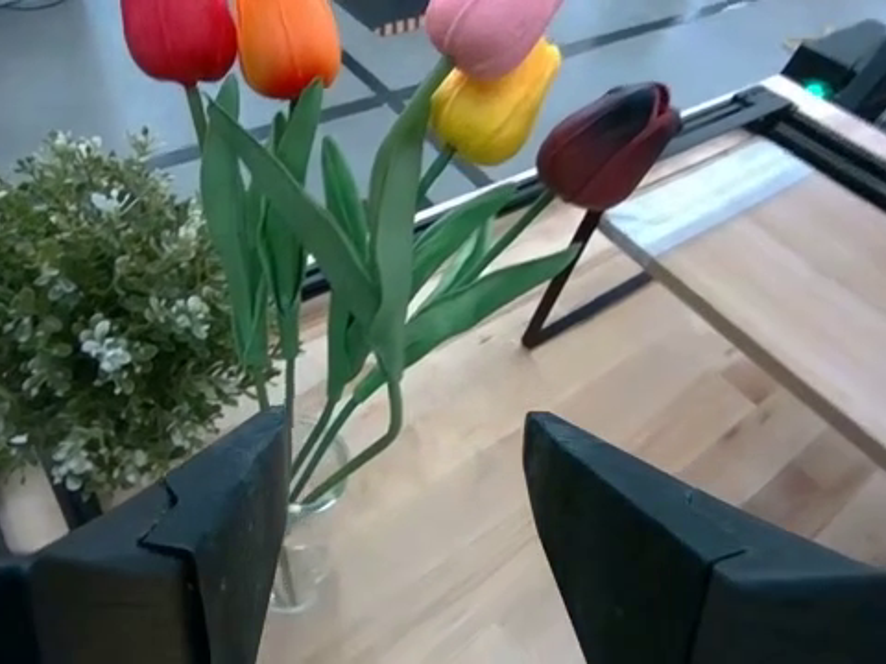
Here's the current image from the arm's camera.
(1) Seen from the camera, to align the gripper with the bushy plant, should I move the gripper right or left?
(A) left
(B) right
Solution: A
(2) Is nudging the bushy plant to the right in the camera frame the way to close the gap between it and the gripper?
(A) no
(B) yes
Solution: B
